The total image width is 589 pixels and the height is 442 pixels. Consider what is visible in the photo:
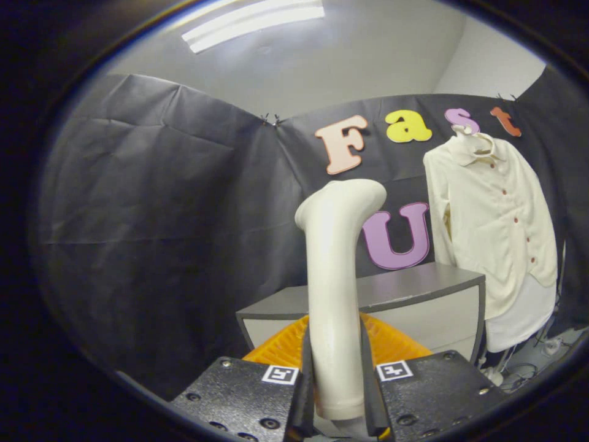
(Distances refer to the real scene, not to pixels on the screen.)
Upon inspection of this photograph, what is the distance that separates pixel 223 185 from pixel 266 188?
0.220 metres

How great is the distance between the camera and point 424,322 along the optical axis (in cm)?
25.8

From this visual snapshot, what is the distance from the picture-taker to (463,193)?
392 mm

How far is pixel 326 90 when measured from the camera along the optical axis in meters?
1.624

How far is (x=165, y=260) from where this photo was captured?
0.431m

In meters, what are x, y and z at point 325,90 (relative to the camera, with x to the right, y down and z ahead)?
(0.221, -1.528, 1.625)

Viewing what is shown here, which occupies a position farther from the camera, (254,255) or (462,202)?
(254,255)

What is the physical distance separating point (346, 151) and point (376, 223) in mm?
422

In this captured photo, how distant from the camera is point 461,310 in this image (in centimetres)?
23.4

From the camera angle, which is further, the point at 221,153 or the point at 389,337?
the point at 221,153

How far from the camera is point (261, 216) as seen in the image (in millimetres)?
771

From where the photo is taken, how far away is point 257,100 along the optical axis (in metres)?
1.834

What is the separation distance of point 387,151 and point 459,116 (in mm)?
590

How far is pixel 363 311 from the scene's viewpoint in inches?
11.78

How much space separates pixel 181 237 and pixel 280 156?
680 mm

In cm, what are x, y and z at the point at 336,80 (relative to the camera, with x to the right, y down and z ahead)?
(33.2, -173.4, 161.7)

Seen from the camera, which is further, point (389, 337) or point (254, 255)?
point (254, 255)

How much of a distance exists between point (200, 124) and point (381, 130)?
83.2cm

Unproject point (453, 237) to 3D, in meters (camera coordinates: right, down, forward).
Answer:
(0.395, 0.044, 0.388)

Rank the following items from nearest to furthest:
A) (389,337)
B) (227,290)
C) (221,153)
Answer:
(389,337)
(227,290)
(221,153)

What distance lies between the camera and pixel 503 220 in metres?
0.318

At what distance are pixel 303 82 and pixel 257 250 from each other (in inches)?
83.07

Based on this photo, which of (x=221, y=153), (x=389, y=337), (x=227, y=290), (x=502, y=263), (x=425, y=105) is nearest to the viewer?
(x=389, y=337)
